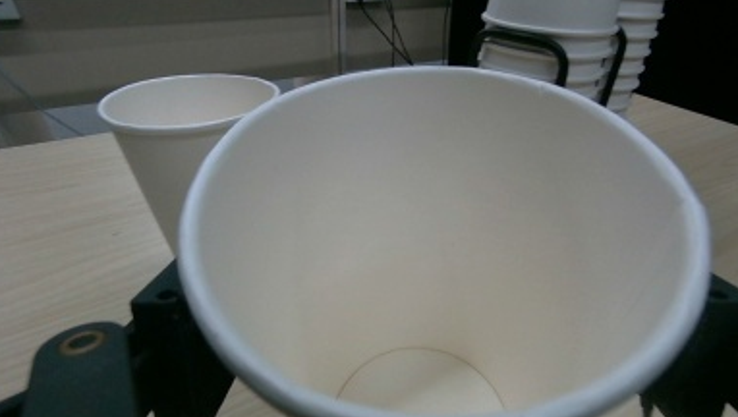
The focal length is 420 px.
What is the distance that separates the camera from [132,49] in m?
1.441

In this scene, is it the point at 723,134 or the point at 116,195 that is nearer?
the point at 116,195

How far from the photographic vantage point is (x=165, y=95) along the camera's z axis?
244 mm

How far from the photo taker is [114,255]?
0.281m

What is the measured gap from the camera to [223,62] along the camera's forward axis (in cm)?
158.9

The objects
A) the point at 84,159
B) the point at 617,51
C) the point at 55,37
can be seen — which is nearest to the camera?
the point at 617,51

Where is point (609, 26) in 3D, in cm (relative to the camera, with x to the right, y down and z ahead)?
(15.2, -11.5, 25.8)

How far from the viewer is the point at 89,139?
17.12 inches

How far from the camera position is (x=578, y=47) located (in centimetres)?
25.4

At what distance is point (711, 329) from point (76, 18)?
1716 mm

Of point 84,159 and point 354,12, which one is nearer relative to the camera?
point 84,159

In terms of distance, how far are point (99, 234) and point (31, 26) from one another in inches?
56.08

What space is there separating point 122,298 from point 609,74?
373mm

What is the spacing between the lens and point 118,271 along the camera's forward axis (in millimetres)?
269

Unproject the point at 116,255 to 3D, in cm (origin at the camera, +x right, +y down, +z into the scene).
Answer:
(-16.7, 3.1, 28.1)

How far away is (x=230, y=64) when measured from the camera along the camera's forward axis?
160.5cm

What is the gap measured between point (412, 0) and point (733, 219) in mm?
1658
